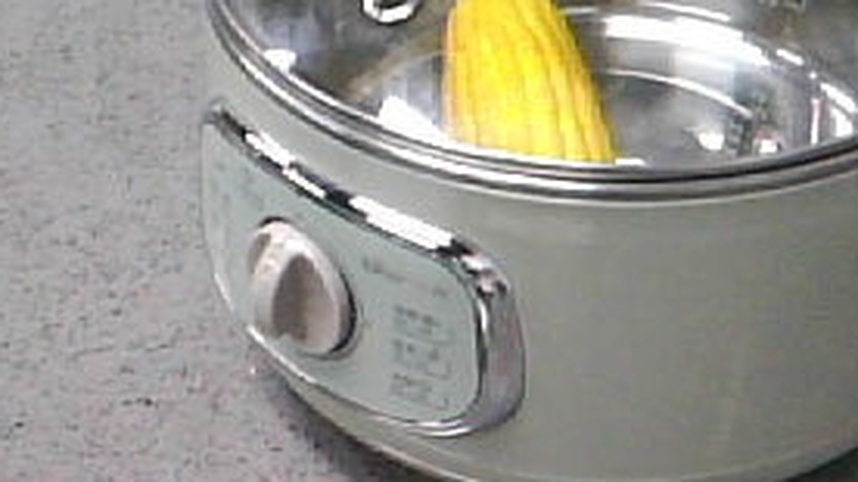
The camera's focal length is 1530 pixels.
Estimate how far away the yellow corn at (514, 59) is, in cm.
47.2
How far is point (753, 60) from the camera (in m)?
0.507
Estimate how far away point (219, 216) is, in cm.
44.4
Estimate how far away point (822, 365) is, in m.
0.403
